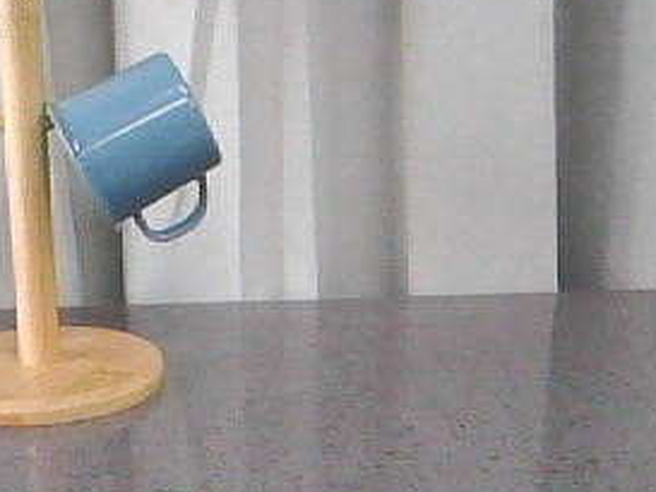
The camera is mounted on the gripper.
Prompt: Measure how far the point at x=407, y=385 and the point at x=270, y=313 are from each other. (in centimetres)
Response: Looks like 15.1 cm.

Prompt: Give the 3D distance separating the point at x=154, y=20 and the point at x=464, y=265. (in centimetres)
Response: approx 25.4 cm

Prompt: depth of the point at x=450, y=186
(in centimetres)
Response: Close to 77.5 cm.

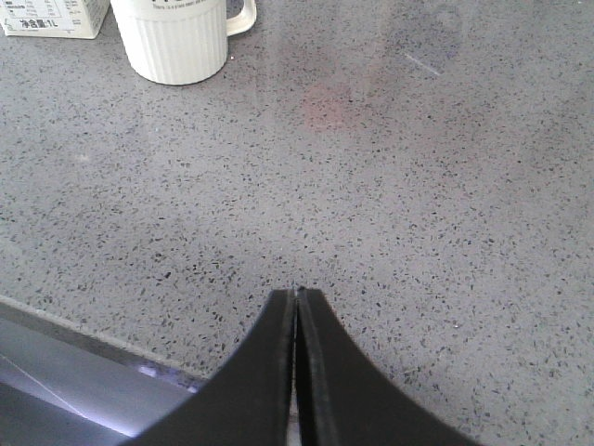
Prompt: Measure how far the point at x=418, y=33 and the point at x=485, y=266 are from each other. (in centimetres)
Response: Looks like 23.1 cm.

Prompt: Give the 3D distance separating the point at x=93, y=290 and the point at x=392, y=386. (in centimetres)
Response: approx 21.2 cm

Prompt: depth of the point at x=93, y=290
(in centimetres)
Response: Close to 24.5 cm.

